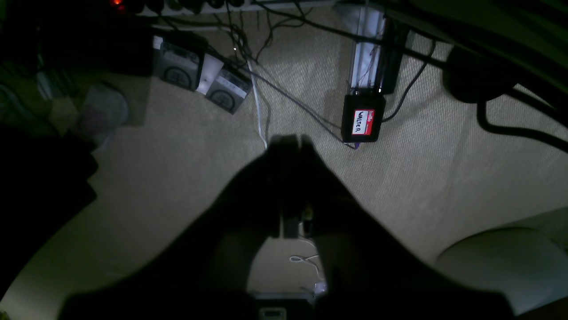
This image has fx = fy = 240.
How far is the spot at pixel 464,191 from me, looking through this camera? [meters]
0.380 meters.

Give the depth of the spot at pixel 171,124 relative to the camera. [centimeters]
31.8 centimeters.

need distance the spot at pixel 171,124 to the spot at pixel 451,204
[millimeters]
447 millimeters.

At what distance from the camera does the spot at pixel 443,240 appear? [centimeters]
44.6 centimeters.

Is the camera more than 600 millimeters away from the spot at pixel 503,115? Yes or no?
No.

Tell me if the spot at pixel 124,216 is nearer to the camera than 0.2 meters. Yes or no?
No.

